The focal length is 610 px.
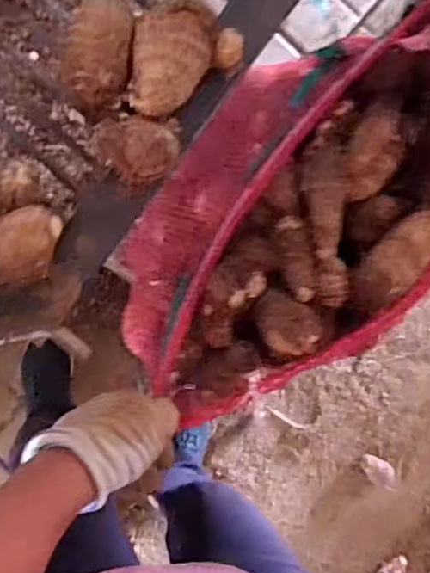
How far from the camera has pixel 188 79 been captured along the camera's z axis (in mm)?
378

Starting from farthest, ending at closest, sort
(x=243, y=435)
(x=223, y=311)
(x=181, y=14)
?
(x=243, y=435) → (x=223, y=311) → (x=181, y=14)

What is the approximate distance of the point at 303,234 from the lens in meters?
0.523

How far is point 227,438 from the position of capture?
126.0cm

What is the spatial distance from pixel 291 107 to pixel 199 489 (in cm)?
53.5

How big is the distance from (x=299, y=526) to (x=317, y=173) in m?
0.993

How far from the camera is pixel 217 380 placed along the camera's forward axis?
0.547 meters

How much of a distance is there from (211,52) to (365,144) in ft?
0.569

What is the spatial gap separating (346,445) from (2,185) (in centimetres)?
111.0

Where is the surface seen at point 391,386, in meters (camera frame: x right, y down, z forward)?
(0.379, 0.222, 1.338)

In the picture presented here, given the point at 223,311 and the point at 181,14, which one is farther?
the point at 223,311

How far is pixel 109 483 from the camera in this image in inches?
15.62

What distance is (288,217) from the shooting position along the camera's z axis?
1.719 ft

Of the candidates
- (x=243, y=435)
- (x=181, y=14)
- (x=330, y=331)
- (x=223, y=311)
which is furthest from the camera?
(x=243, y=435)

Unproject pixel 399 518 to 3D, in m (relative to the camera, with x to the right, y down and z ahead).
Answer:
(0.408, 0.519, 1.350)

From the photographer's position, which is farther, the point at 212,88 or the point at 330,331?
the point at 330,331

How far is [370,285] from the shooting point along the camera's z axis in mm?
531

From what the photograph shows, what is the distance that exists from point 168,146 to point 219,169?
0.257 m

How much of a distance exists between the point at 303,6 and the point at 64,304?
1104 mm

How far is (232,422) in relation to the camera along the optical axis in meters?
1.259

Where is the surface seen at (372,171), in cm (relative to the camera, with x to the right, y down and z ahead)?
(12.7, -9.1, 51.9)

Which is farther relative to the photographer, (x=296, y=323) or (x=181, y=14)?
(x=296, y=323)

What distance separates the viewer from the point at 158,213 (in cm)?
59.9
